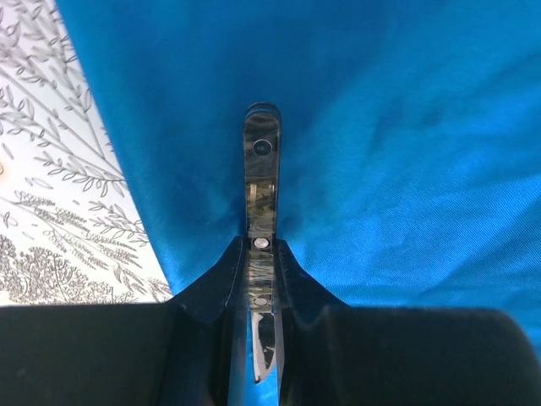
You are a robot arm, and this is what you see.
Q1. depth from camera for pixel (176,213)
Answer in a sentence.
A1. I'd estimate 149 millimetres.

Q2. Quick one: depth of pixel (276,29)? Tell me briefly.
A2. Depth: 98 millimetres.

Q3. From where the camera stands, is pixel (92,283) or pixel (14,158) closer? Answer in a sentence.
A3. That would be pixel (14,158).

